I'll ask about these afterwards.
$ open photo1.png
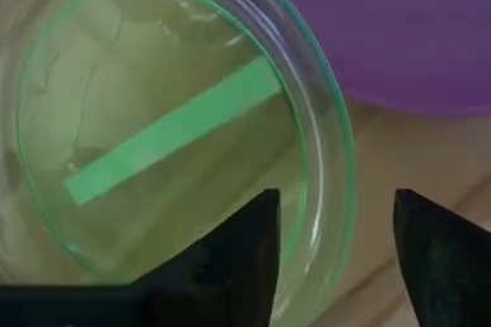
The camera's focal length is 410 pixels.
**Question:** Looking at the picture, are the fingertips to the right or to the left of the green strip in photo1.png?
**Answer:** right

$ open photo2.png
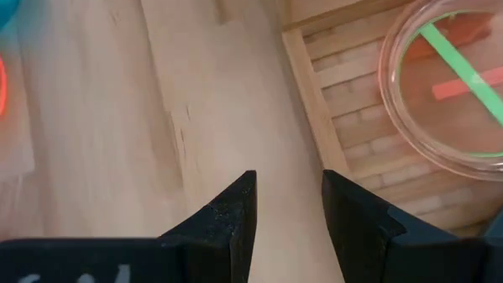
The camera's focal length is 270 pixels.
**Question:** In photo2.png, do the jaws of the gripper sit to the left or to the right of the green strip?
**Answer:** left

